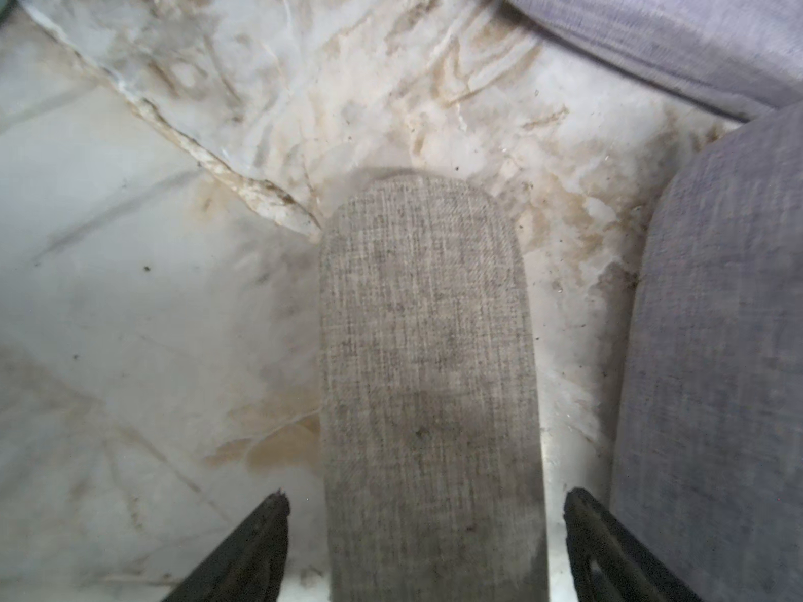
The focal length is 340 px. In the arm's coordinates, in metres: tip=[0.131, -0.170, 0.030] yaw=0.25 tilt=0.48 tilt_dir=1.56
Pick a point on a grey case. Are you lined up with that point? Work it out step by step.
Grey case: at (424, 343)
Going straight down, the gripper lands at: (424, 509)
Offset right in the picture ≈ -0.001 m
Offset up in the picture ≈ 0.044 m
Picture right, in the arm's axes = (cos(yaw), sin(yaw)) = (cos(0.25), sin(0.25)) = (0.969, 0.247)
Picture up, in the arm's axes = (-sin(yaw), cos(yaw)) = (-0.247, 0.969)
Move = offset right × picture right + offset up × picture up = -0.001 × (0.969, 0.247) + 0.044 × (-0.247, 0.969) = (-0.012, 0.042) m
New position = tip + move = (0.131, -0.170) + (-0.012, 0.042) = (0.119, -0.128) m
Length of the move = √((-0.012)² + 0.042²) = 0.044 m
Lined up (within 0.02 m)? 0.044 ≥ 0.02, so no
